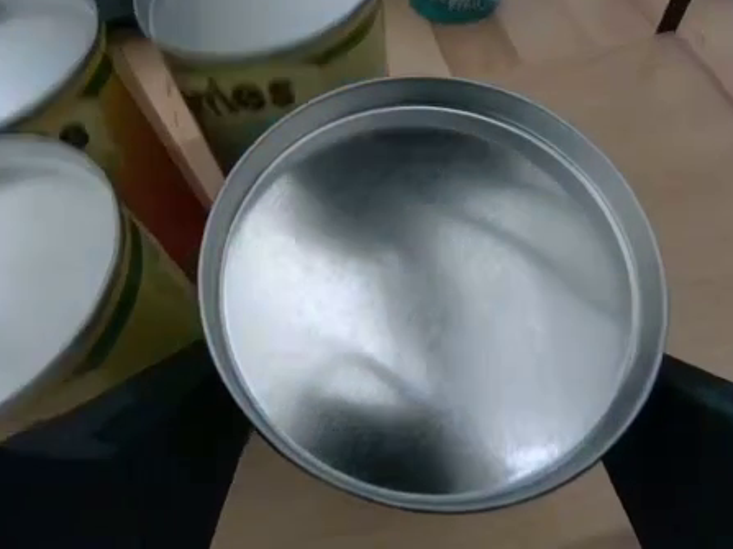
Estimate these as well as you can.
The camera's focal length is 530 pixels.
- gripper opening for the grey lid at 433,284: 2.8 inches.
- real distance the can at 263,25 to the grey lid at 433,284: 3.4 inches.
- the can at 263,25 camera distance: 5.2 inches.
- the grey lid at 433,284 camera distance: 3.4 inches.
